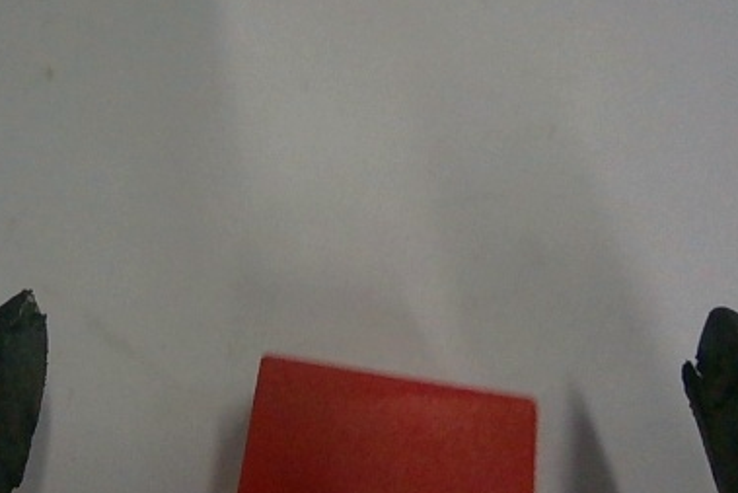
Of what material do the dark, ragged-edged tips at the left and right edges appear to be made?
Rubber

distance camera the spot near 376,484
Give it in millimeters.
Approximately 84mm.

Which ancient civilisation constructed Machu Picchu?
The Inca civilisation

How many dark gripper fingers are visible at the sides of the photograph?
Two gripper fingers

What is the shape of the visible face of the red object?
The visible face of the red object appears to be four-sided, with straight edges, and is cut off by the bottom of the photograph.

